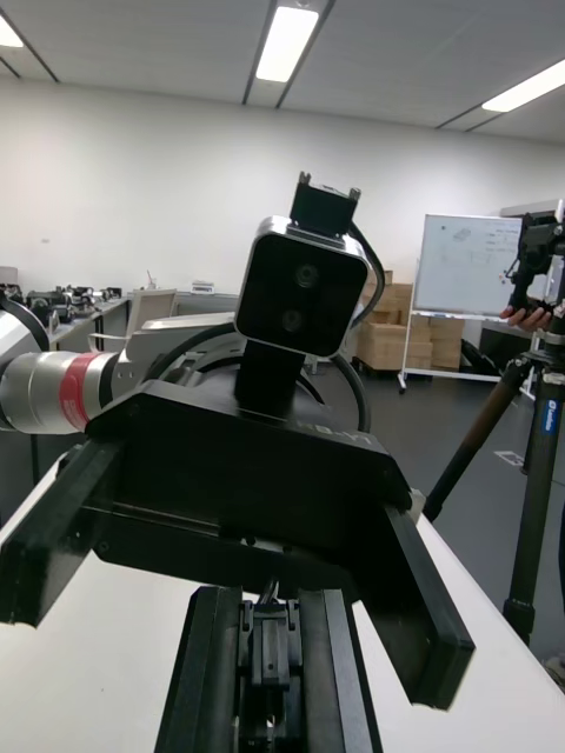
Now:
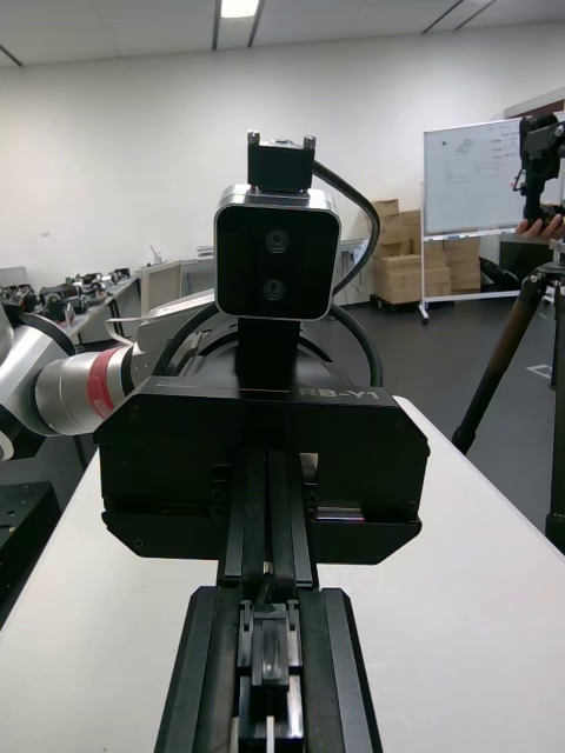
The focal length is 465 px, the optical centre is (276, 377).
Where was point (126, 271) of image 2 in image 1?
[118, 290]
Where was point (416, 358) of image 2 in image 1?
[388, 424]
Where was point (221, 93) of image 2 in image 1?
[243, 143]
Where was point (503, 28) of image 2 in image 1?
[507, 139]
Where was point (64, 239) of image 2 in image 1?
[63, 249]
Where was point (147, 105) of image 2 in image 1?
[171, 140]
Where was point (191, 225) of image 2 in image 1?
[191, 258]
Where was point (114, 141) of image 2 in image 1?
[132, 167]
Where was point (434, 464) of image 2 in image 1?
hidden
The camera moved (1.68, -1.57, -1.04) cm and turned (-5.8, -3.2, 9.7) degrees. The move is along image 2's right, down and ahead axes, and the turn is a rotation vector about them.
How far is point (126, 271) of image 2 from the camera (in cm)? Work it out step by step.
In image 1: (118, 290)
Lens distortion: small
With the camera's turn undone = (118, 290) rotated by (5.8, 3.2, -9.7) degrees = (127, 269)
Shift in y = 269 − 271 = -2 px, too small to triangulate
Depth by eye ≈ 487.6 cm
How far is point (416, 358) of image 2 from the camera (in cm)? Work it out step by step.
In image 1: (388, 424)
Lens distortion: small
With the camera's turn undone = (388, 424) rotated by (5.8, 3.2, -9.7) degrees = (418, 355)
Shift in y = 355 − 358 = -3 px, too small to triangulate
Depth by eye ≈ 375.6 cm
